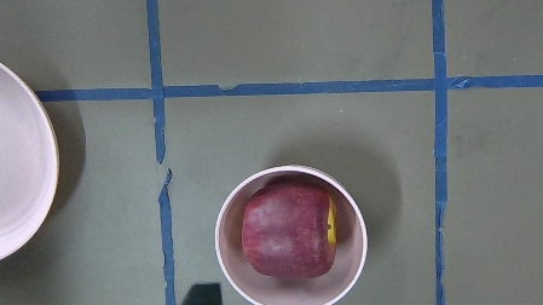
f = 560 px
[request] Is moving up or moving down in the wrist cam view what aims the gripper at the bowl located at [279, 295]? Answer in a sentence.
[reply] Go down to aim at the bowl located at [279, 295].
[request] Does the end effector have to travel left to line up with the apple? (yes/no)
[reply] Yes
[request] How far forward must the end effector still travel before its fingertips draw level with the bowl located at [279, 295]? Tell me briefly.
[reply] Something like 280 mm.
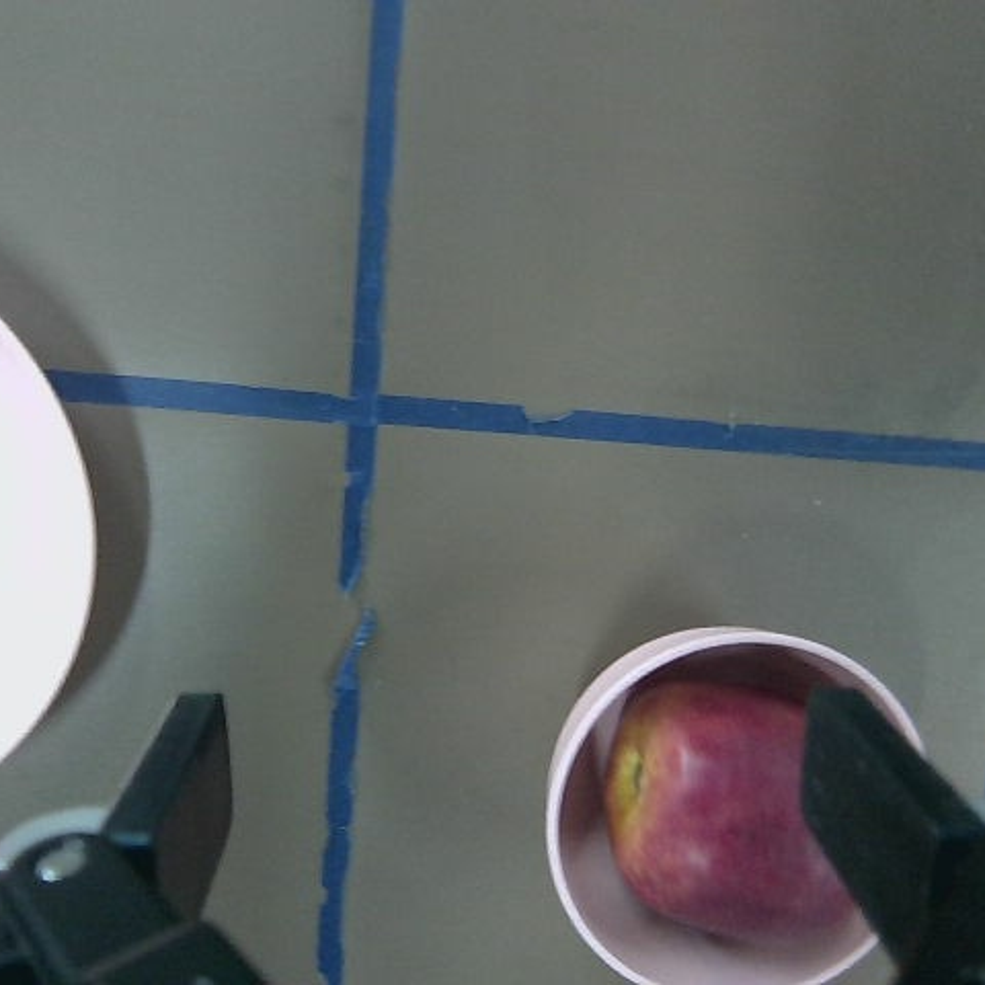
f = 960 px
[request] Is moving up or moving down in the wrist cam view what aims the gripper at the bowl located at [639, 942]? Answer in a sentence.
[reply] Go down to aim at the bowl located at [639, 942].
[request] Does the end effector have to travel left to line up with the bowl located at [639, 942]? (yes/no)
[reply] No
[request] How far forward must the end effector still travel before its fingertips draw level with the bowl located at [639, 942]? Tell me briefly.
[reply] Something like 119 mm.
